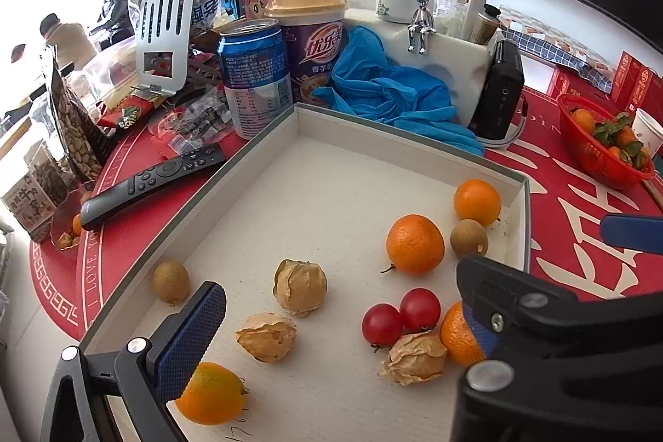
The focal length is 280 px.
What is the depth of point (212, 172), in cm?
23.3
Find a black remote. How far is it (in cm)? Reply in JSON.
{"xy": [157, 177], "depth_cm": 21.2}
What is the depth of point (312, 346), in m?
0.139
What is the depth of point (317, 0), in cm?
20.3
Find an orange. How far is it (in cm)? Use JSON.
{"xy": [415, 243], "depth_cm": 15.0}
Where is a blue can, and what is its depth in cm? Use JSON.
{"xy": [252, 50], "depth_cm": 19.6}
